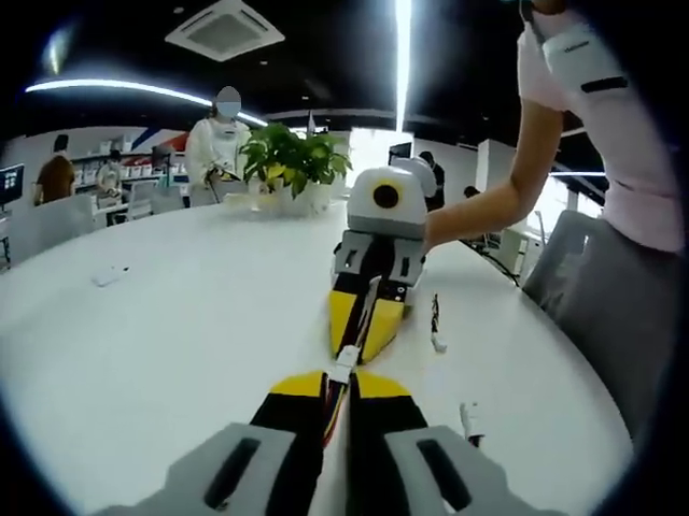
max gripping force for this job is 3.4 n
Work out how far point (346, 124) is from the camera's viewpoint. Report lengths in cm. Round it. Just the number.

505

What is the distance between the camera and the potted plant @ (293, 161), in cm? Round it. Just the number.

62

Say whether the spot @ (162, 345) is located less than 20 cm from the camera that shot this.

Yes

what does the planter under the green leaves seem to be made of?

it looks like clear or whitish plastic or glass.

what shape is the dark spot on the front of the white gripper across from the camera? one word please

round

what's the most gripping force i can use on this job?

3.4 n at most

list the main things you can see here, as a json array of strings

["table", "leafy plant", "grippers", "small cables with connectors", "people", "chairs", "ceiling lights", "ceiling air vent"]

